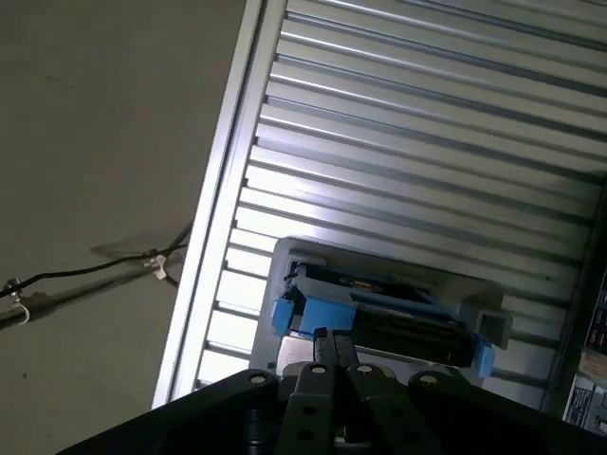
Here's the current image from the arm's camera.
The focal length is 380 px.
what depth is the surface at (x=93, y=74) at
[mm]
The camera is 1152 millimetres from the surface at (x=93, y=74).
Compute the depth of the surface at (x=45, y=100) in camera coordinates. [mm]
It's roughly 1150 millimetres from the lens.
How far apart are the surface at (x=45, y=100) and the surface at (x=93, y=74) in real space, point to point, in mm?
Somewhere around 171 millimetres.
